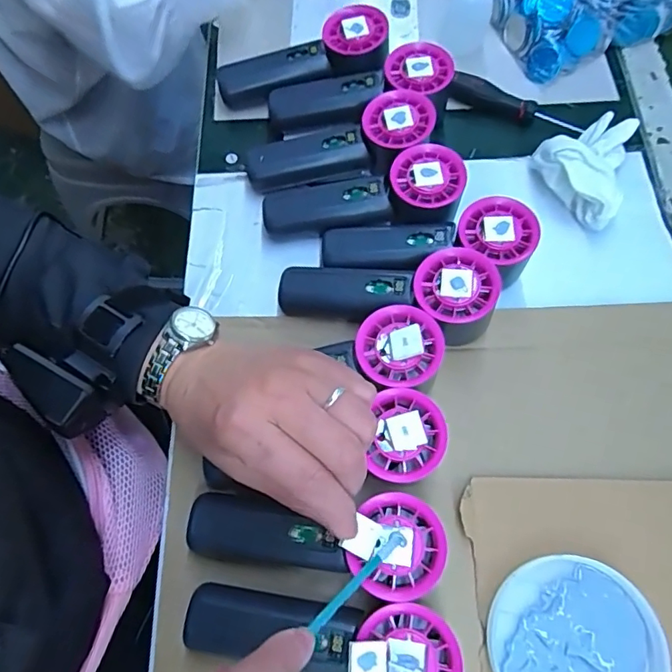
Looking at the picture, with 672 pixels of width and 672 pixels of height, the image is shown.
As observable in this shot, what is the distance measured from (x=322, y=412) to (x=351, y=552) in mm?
89

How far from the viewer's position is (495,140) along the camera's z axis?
46.9 centimetres

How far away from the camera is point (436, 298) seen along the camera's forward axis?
0.35 m

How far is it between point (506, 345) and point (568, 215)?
137mm

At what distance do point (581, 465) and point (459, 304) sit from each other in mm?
141

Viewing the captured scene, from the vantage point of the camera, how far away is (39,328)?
12.71 inches

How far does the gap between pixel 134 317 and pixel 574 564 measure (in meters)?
0.32

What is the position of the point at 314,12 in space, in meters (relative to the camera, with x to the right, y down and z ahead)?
(-0.021, -0.328, 0.521)

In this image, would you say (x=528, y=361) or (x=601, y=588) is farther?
(x=528, y=361)

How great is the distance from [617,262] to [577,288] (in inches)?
1.67

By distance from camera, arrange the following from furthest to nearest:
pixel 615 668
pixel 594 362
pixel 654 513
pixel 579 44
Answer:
pixel 579 44
pixel 594 362
pixel 654 513
pixel 615 668

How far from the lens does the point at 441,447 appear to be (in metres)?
0.31

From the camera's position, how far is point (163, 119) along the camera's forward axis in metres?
0.67

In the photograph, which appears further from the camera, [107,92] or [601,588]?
[107,92]

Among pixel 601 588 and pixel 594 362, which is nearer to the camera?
pixel 601 588

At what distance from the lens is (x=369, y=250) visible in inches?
15.34

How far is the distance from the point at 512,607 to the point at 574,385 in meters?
0.16

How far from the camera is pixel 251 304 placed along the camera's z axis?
405mm

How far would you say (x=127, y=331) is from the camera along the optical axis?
1.020 ft

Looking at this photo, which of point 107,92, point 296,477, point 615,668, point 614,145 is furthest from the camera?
point 107,92

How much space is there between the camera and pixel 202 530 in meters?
0.32

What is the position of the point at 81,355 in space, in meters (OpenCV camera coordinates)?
(-0.157, 0.012, 0.316)

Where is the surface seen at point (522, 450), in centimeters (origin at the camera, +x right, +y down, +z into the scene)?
(13.0, 8.0, 35.9)
